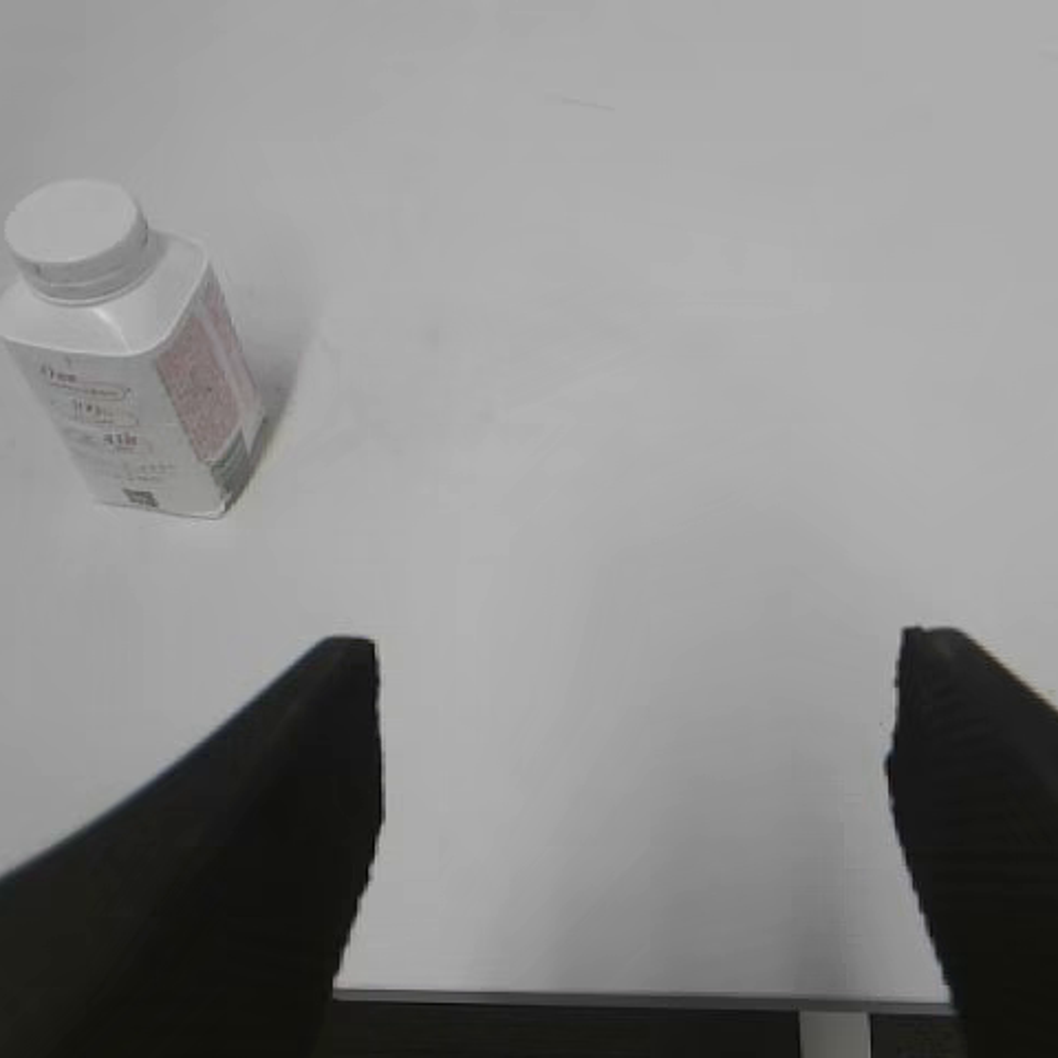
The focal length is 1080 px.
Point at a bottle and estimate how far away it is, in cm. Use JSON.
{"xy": [150, 397], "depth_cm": 36.2}
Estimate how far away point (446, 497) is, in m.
0.426
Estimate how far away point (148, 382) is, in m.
0.357
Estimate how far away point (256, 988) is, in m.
0.085
